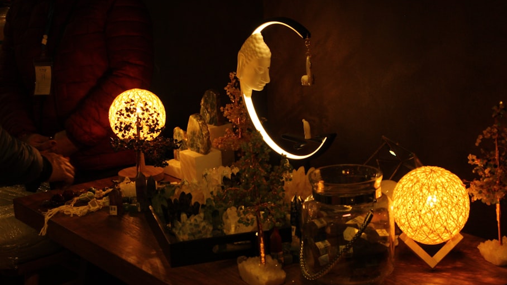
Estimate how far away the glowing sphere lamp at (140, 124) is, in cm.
258.4
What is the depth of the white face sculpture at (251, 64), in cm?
249.0
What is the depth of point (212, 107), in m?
2.90
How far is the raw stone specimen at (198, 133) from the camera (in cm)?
269.3
